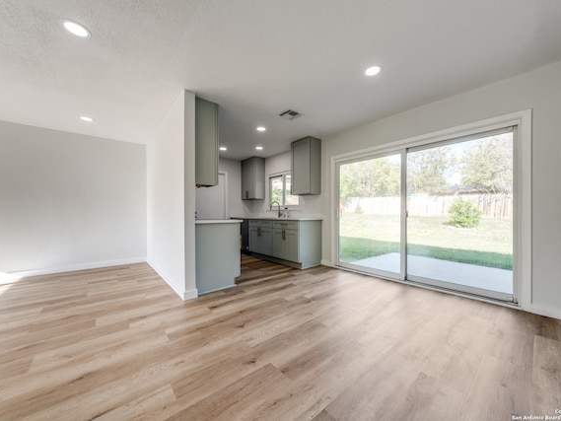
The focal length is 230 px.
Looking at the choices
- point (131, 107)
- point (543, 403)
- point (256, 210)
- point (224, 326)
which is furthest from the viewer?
point (256, 210)

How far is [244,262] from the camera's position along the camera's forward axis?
474 centimetres

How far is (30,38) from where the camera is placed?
6.10ft

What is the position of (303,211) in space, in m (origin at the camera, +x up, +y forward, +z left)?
(-0.02, 4.96, -0.50)

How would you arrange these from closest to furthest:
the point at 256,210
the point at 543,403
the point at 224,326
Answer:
the point at 543,403, the point at 224,326, the point at 256,210

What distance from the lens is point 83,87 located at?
8.56 feet

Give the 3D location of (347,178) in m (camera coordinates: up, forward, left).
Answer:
(0.58, 4.14, -1.22)

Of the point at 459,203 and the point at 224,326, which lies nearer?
the point at 224,326

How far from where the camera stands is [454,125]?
281cm

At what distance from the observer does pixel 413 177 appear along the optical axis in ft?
10.7

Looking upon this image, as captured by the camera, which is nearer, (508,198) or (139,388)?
(139,388)

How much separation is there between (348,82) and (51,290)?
15.0ft

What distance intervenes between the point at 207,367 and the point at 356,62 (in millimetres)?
2844

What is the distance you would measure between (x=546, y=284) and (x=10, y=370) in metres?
4.47

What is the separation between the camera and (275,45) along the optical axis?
6.44 ft

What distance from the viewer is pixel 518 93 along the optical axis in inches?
93.5

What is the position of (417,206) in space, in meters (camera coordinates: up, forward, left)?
(0.06, 3.23, -1.95)

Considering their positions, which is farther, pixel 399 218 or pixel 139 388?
pixel 399 218

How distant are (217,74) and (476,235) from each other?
138 inches

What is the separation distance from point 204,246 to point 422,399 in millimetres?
2528

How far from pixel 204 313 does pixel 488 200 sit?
11.2 feet

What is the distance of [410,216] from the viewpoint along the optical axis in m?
3.30

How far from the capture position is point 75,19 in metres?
1.68
